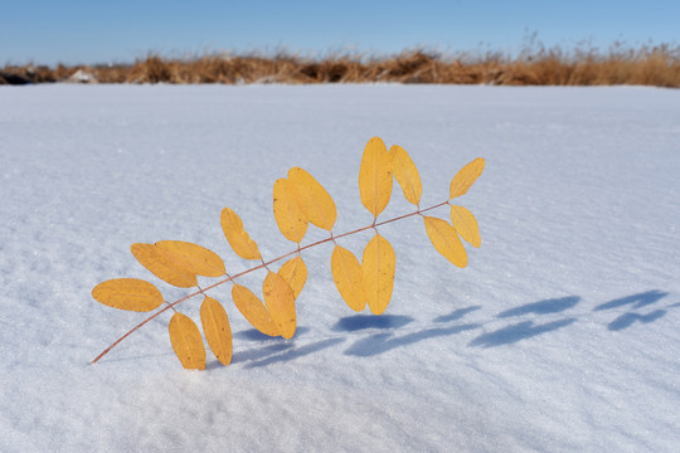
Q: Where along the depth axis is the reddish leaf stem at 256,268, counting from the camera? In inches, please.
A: Looks like 14.4 inches.
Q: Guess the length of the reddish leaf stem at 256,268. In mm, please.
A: I make the reddish leaf stem at 256,268 about 208 millimetres.
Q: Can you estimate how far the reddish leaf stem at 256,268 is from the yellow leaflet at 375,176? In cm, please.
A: I'd say 7.8 centimetres.
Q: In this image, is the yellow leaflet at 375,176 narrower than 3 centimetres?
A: yes
